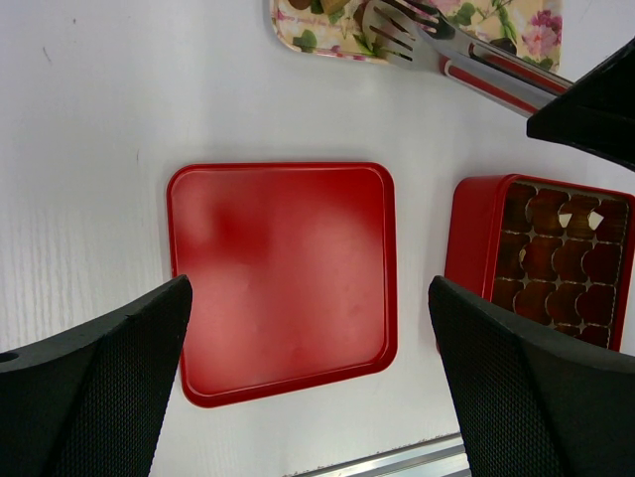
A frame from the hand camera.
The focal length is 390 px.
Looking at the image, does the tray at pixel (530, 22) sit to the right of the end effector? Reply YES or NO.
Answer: YES
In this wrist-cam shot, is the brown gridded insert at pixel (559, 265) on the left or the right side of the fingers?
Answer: right
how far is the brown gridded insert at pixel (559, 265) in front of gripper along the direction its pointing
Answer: 0.134 meters
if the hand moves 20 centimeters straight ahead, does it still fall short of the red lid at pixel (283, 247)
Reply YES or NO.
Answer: NO
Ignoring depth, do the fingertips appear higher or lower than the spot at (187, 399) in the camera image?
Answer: higher
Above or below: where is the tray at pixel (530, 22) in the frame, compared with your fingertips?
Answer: above
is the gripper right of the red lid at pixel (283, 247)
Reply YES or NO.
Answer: YES
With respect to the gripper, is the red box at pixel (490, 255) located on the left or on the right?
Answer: right
